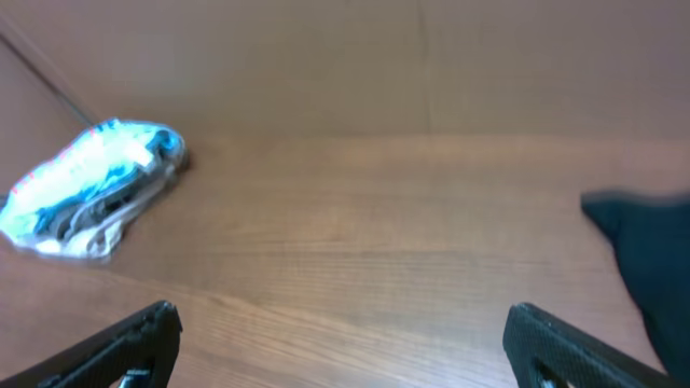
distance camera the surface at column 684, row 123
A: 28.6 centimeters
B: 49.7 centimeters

B

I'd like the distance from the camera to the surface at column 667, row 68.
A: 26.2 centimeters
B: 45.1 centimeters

B

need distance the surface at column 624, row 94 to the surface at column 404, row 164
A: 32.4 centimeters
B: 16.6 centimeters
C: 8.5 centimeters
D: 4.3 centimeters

A

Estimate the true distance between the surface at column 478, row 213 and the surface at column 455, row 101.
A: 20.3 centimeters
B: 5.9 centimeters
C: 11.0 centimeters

A

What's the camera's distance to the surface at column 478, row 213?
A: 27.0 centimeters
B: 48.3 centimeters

B

